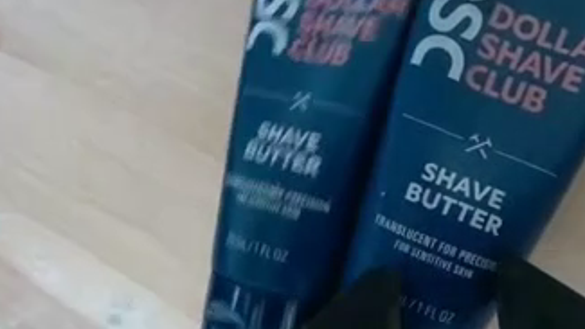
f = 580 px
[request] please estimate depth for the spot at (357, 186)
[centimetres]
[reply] The depth is 11 cm.
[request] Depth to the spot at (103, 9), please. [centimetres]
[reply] The depth is 16 cm.
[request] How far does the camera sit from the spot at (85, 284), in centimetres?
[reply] It's about 18 cm away.
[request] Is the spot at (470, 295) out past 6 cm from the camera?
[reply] yes
